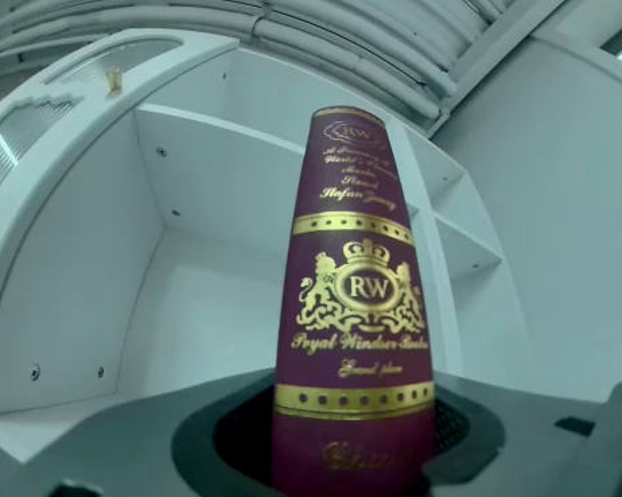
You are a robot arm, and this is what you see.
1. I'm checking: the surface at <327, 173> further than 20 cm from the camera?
no
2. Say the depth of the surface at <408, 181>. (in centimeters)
The camera's distance to the surface at <408, 181> comes out to 31.1 cm.
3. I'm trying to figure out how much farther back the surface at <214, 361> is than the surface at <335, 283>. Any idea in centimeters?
Compared with the surface at <335, 283>, the surface at <214, 361> is farther from the lens by 23.5 cm.
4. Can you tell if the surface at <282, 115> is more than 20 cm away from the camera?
yes
